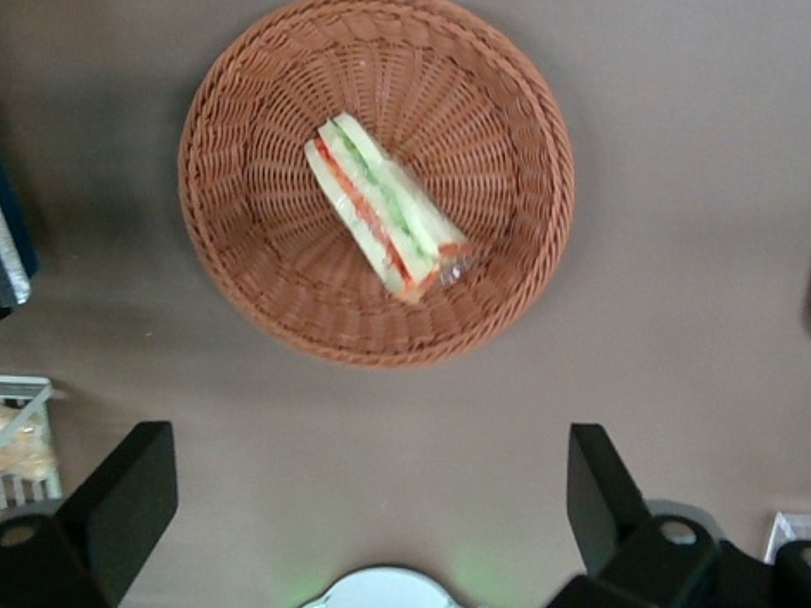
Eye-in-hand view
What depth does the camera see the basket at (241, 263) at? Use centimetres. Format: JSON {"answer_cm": 53.8}
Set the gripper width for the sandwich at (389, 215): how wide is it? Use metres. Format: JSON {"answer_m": 0.057}
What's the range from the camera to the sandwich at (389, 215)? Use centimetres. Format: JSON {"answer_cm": 45.5}
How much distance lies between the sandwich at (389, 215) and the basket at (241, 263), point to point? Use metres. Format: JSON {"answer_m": 0.154}
